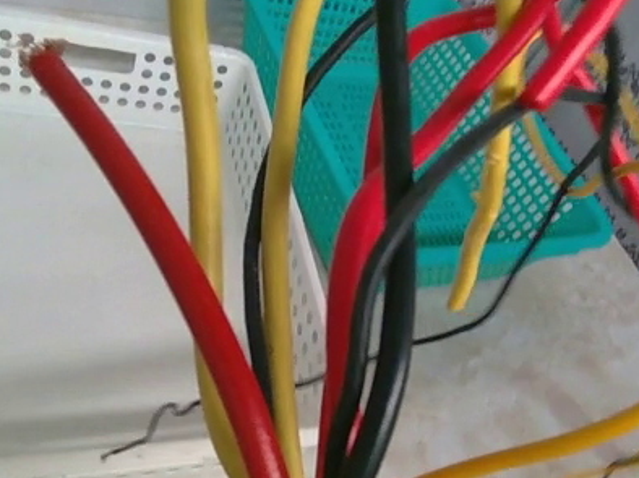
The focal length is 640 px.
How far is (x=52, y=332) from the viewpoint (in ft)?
1.34

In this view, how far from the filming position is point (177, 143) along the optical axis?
0.56 meters

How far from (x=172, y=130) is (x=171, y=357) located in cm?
22.1

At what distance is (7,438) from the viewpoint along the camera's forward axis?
35.8cm

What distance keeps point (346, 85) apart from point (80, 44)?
1.008 ft

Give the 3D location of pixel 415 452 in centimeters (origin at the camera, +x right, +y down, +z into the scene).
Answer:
(7.1, 15.8, 46.2)

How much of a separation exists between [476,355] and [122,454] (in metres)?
0.34

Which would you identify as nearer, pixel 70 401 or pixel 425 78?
pixel 70 401

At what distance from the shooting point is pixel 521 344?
57.7cm

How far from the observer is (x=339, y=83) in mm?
712

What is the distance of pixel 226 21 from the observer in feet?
2.26

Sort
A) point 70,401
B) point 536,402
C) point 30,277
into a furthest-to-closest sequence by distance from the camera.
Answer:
point 536,402, point 30,277, point 70,401

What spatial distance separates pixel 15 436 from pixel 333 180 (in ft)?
0.86

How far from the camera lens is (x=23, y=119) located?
507 mm

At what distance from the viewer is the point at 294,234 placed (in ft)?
1.46

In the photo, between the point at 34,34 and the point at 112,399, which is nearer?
the point at 112,399

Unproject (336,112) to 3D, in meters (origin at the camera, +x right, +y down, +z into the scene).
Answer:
(0.017, -0.130, 0.676)

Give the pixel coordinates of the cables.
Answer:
(390, 141)
